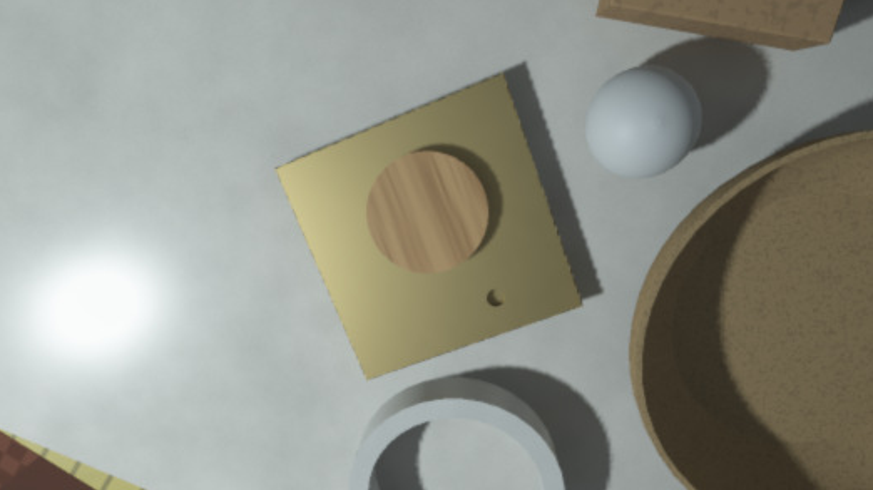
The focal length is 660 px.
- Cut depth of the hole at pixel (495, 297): 0.4 centimetres
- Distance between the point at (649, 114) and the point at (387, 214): 10.2 centimetres
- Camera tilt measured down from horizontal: 79 degrees
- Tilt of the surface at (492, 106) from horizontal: 0 degrees
